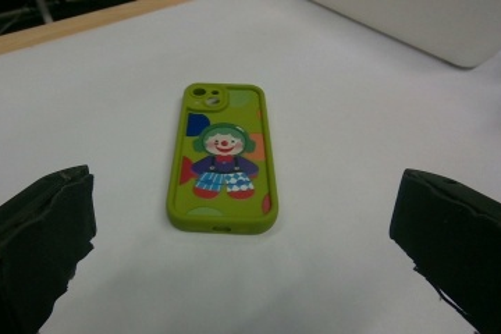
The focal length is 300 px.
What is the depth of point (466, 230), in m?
0.055
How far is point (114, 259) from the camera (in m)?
0.190
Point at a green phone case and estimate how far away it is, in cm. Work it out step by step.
Pixel: (223, 194)
Opposite edges: (174, 158), (272, 158)
Size in pixels = 272 - 174 = 98 px
True size ≈ 7.4 cm
Distance = focal length * true size / size in pixels = 300 * 7.4 / 98 = 22.7 cm
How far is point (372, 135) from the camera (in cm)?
26.3
